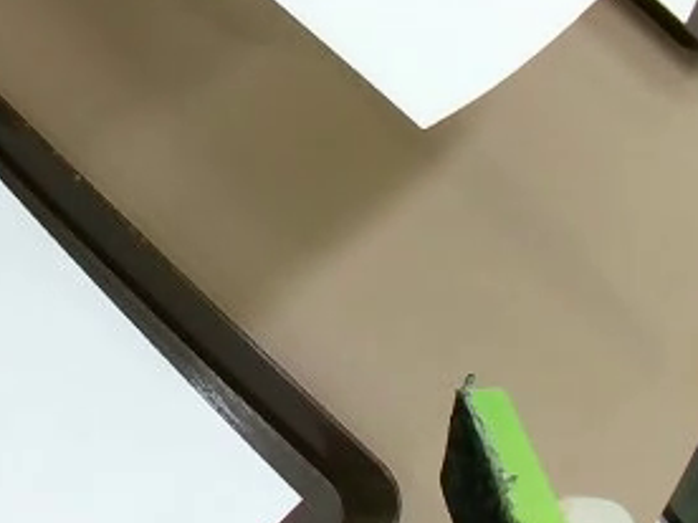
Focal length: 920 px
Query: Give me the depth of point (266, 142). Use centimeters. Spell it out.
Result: Fifty-five centimetres.
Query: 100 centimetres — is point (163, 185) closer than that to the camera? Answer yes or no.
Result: Yes.
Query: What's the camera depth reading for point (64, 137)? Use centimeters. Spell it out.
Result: Fifty-one centimetres.
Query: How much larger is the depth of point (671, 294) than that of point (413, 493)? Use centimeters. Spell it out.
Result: Eleven centimetres.
